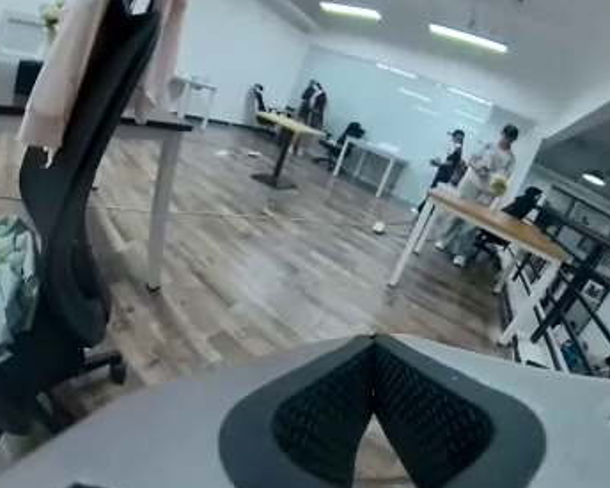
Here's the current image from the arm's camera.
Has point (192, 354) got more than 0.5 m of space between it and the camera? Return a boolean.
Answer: true
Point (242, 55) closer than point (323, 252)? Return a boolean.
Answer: false
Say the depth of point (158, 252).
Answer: 1.18 m
